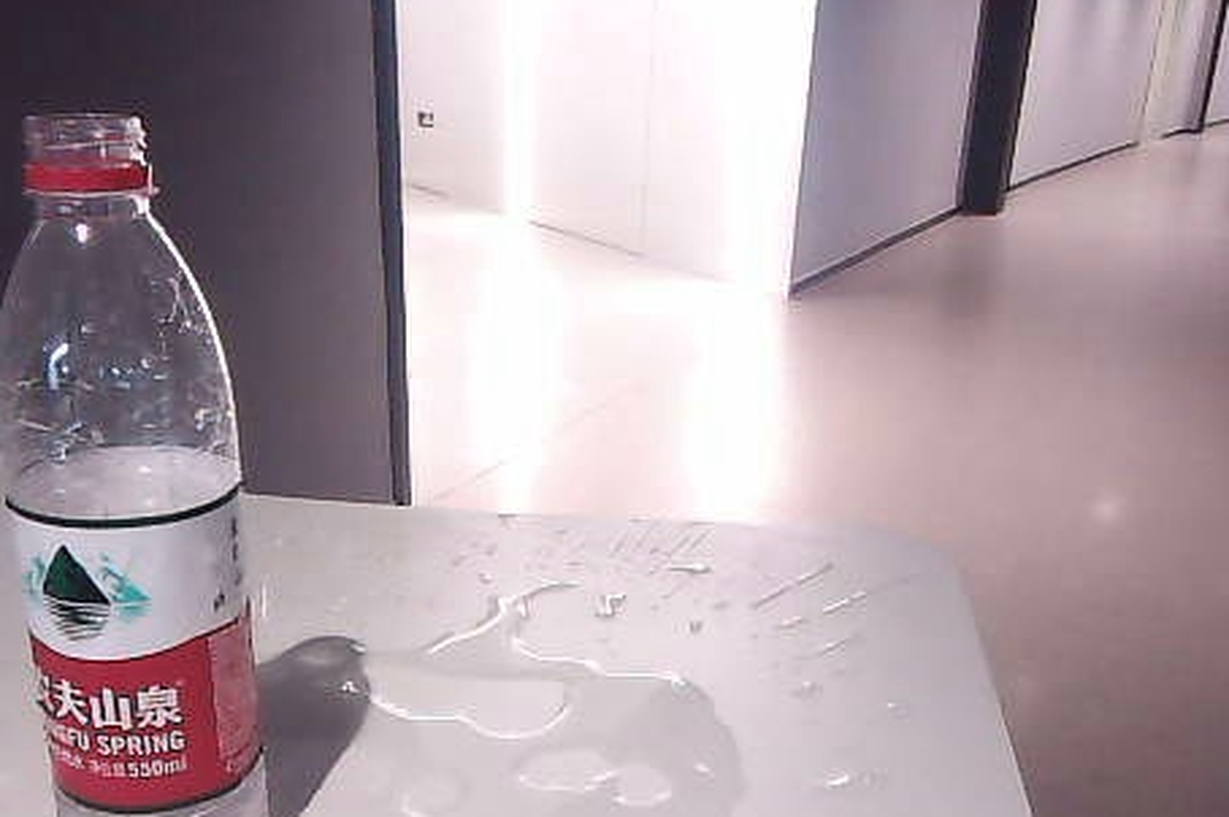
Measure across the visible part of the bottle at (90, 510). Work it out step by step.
True size ~ 5.9 cm
Edges: (12, 518), (236, 497)
Size in the image = sqrt((236 - 12)**2 + (518 - 497)**2) = 225 px
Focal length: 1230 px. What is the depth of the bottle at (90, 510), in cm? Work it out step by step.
Depth = focal length * true size / size in the image = 1230 * 5.9 / 225 = 32.3 cm
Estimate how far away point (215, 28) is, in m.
2.10
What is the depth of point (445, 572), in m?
0.63
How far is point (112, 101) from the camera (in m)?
1.91
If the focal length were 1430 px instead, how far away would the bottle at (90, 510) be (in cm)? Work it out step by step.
Depth = focal length * true size / size in the image = 1430 * 5.9 / 225 = 37.5 cm
